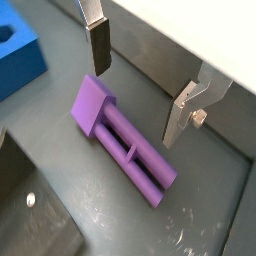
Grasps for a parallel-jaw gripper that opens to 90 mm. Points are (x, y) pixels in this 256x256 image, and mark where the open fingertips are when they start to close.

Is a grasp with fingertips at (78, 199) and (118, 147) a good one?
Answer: No

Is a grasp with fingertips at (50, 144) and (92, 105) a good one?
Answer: No

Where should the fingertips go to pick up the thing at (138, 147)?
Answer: [[111, 173], [124, 106]]

